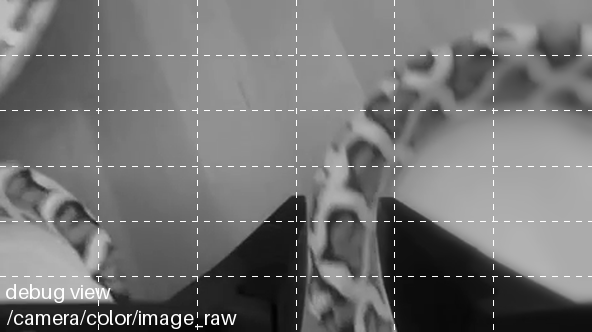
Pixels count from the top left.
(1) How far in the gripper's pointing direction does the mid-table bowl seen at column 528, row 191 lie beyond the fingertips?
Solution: 8.4 cm.
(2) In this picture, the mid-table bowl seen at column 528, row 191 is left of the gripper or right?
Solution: Right.
